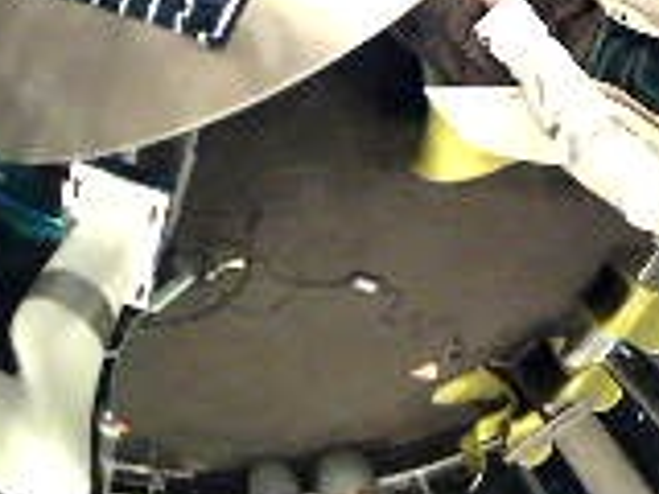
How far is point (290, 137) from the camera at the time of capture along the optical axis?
102.0cm

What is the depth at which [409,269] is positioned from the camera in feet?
4.745

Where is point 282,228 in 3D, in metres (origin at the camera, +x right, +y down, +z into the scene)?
(-0.186, -0.070, 1.218)

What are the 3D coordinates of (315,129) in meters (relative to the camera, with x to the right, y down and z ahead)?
(-0.058, -0.395, 1.014)

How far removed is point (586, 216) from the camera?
1.472m

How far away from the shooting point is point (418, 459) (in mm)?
2968

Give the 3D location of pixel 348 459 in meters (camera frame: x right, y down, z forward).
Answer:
(0.085, 1.830, 2.412)

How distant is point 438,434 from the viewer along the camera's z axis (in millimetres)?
2898

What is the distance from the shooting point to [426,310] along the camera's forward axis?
5.404 ft

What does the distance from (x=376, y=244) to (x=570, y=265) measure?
58.20 inches

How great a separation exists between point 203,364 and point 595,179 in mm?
1838

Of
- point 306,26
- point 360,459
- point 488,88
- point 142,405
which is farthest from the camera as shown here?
point 360,459

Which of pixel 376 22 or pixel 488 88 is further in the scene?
pixel 488 88

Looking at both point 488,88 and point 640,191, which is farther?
point 488,88

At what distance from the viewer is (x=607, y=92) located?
1.036 ft

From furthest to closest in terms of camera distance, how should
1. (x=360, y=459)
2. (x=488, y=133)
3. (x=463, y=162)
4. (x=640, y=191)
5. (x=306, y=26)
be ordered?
(x=360, y=459) > (x=463, y=162) > (x=488, y=133) > (x=640, y=191) > (x=306, y=26)

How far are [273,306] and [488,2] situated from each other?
137.2 cm

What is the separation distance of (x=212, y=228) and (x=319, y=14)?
3.452ft

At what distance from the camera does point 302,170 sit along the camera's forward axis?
3.593 feet

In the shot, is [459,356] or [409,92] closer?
[409,92]

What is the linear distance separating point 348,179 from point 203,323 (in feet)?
3.163

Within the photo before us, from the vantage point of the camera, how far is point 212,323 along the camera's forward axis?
1462mm

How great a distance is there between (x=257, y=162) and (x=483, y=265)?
49.09 inches
